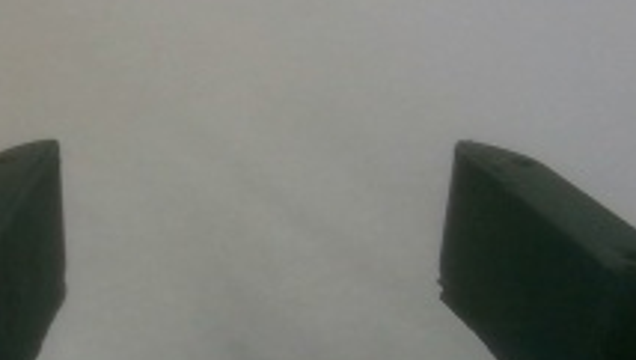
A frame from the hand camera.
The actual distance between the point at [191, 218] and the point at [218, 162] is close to 2.1 cm.
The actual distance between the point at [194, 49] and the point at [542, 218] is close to 16.4 cm.
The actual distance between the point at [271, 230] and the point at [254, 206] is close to 0.9 cm.
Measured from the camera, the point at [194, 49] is 22.4 cm away.
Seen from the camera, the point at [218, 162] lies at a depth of 19.9 cm.
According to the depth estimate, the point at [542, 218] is 8.6 cm from the camera.
